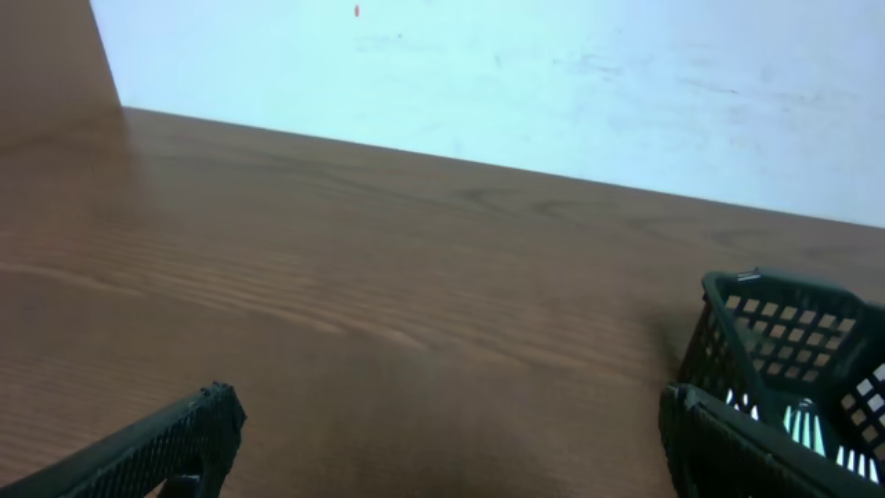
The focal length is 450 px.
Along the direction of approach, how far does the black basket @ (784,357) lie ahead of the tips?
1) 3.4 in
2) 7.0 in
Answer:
2) 7.0 in
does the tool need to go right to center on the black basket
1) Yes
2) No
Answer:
1) Yes
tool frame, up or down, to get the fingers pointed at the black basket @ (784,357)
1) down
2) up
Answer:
1) down
